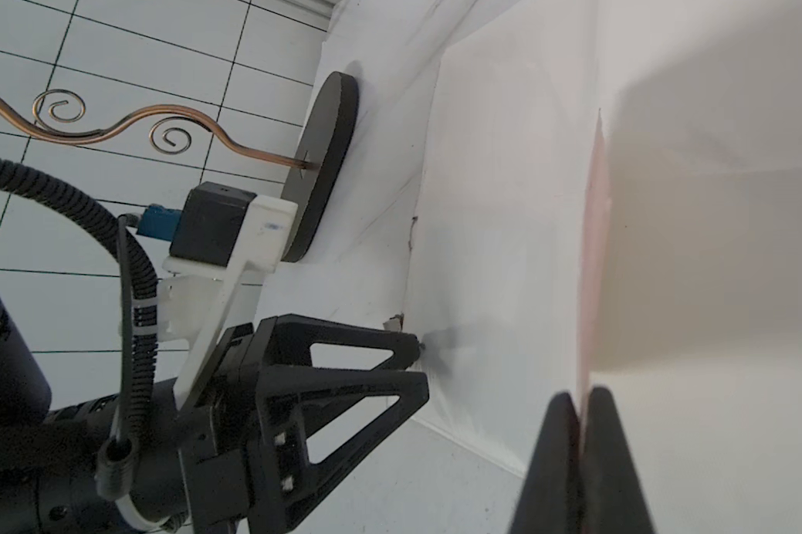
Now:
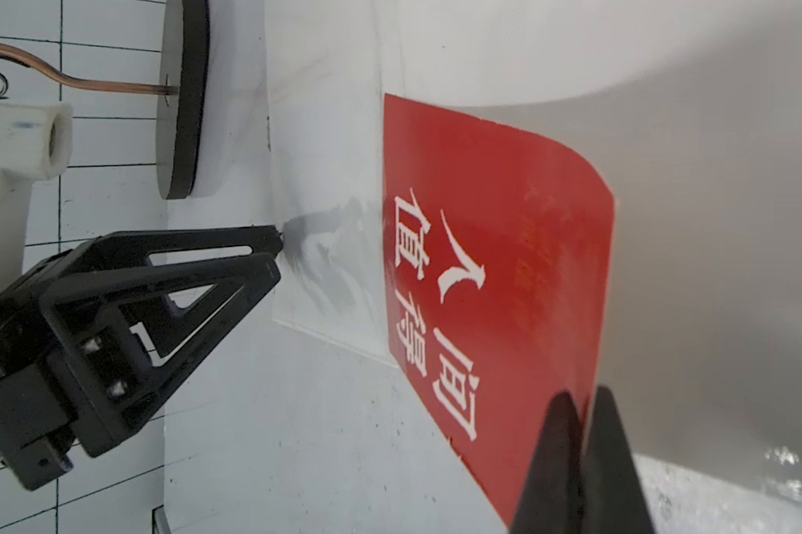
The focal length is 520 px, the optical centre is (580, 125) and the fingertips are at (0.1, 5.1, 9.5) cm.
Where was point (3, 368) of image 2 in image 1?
[217, 448]
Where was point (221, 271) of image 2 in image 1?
[387, 384]
